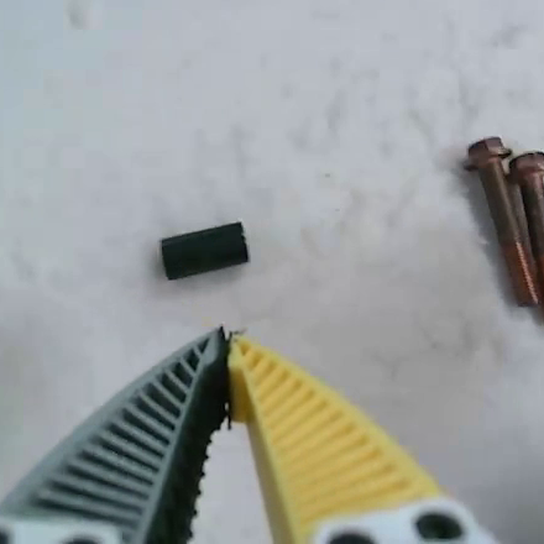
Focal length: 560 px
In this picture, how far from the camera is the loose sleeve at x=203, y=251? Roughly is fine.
approximately 25 cm
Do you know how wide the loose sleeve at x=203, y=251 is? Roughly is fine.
approximately 2 cm
